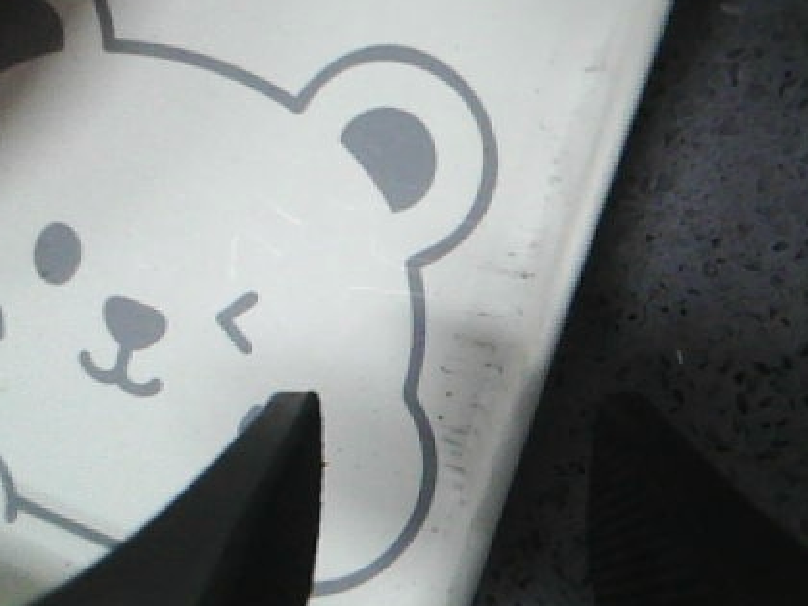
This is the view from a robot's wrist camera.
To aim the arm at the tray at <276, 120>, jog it 3 centimetres to the left and 3 centimetres up.
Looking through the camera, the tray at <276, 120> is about 15 centimetres away.
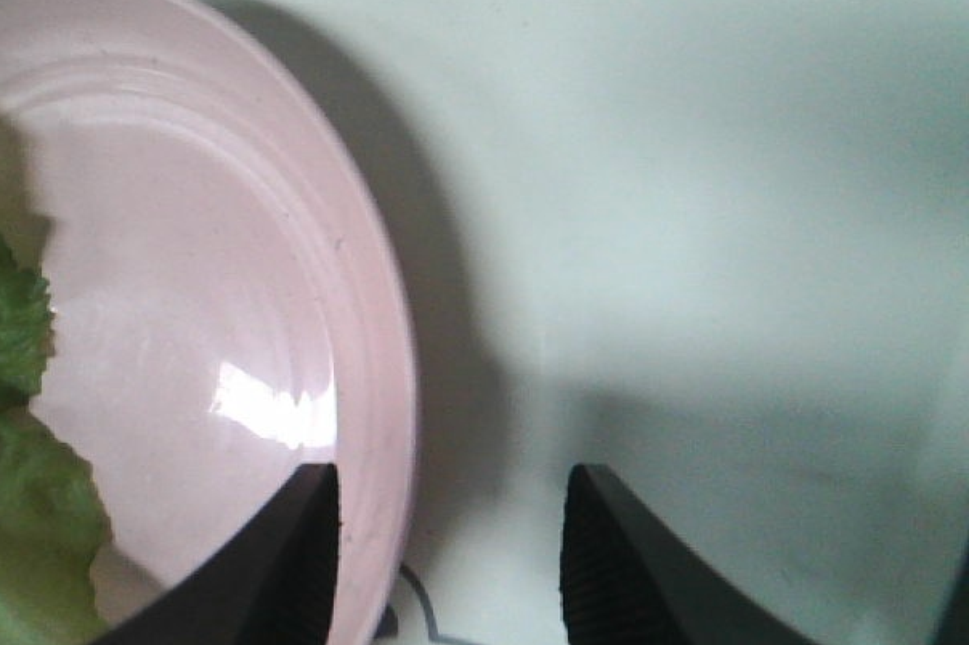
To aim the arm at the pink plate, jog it 8 centimetres to the left and 5 centimetres up.
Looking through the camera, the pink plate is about 20 centimetres away.
